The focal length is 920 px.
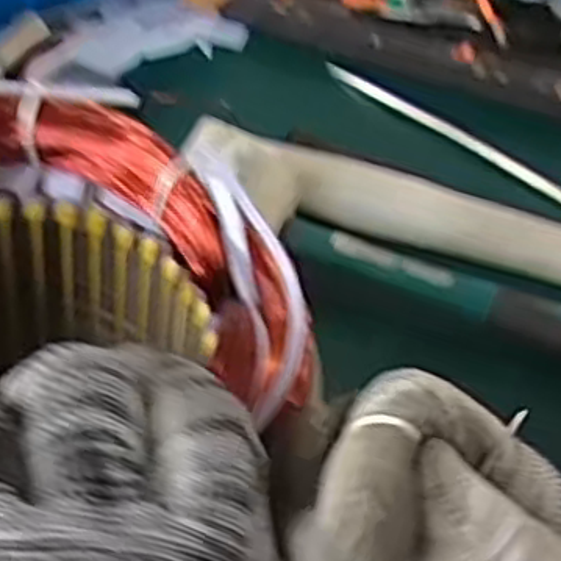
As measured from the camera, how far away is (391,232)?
1.555 feet

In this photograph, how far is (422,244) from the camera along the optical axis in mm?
473

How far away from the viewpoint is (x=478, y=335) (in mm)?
428

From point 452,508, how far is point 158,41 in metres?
0.489

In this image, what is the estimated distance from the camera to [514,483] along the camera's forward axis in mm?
188

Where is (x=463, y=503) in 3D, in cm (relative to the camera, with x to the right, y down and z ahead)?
(3.4, 4.1, 16.9)

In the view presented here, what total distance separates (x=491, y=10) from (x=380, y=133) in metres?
0.138

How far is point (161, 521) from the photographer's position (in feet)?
0.503

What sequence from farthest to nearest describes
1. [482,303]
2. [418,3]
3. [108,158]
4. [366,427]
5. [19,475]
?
[418,3], [482,303], [108,158], [366,427], [19,475]

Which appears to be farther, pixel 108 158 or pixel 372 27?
pixel 372 27

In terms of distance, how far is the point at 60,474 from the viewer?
15.1cm

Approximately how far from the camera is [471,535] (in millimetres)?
168

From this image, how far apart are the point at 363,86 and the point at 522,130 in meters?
0.096

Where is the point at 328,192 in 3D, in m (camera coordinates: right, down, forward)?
(0.024, -0.043, 0.467)

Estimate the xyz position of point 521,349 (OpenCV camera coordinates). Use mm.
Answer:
(109, 32, 426)

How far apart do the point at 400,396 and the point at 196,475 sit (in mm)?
44

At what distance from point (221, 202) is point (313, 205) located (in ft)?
0.813

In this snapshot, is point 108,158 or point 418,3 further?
point 418,3

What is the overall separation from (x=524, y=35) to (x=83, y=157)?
0.423 m

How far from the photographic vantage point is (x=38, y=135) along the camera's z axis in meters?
0.243

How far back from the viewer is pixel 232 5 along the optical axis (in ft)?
1.918

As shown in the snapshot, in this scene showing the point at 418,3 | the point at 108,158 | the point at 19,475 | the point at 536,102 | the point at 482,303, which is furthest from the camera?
the point at 418,3

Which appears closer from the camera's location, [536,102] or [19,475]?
[19,475]
